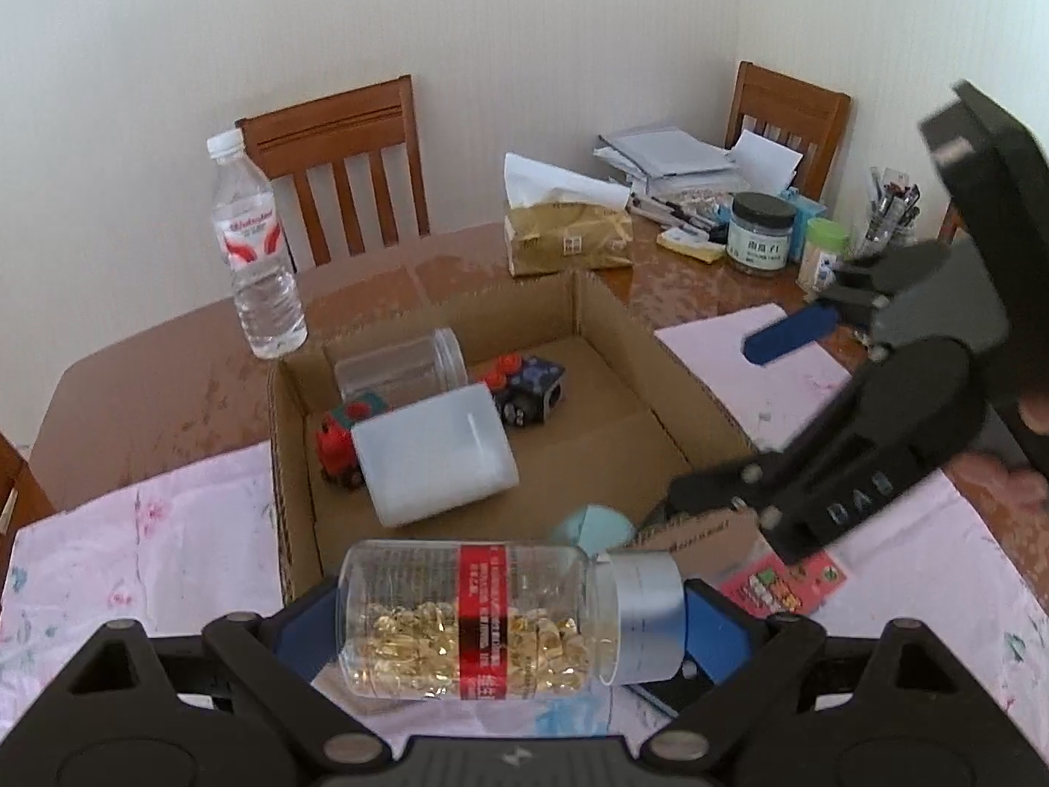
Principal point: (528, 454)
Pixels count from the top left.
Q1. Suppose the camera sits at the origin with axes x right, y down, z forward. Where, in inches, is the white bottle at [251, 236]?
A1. -8.8, -7.2, 16.1

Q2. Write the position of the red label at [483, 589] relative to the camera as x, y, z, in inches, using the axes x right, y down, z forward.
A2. -0.3, 1.2, 4.7

